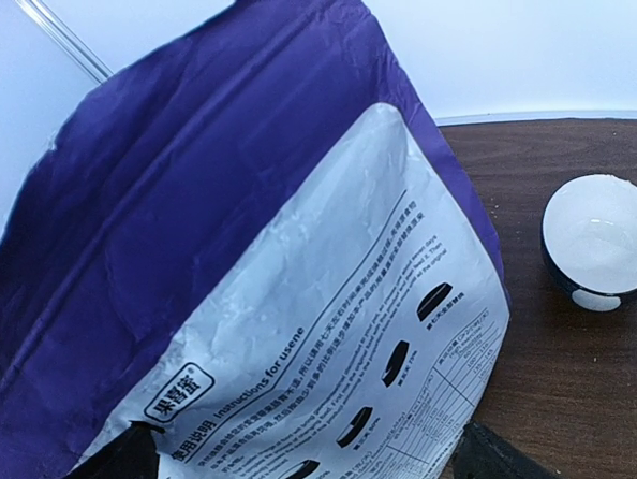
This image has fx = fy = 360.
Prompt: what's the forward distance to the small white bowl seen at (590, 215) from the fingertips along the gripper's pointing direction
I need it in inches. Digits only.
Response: 6.9

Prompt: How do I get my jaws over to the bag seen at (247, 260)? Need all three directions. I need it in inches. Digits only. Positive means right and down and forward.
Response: [-0.5, -2.1, 0.4]

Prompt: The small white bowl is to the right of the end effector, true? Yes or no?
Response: Yes

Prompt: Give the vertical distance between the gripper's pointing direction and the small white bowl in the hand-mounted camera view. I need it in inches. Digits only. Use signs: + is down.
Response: -0.8

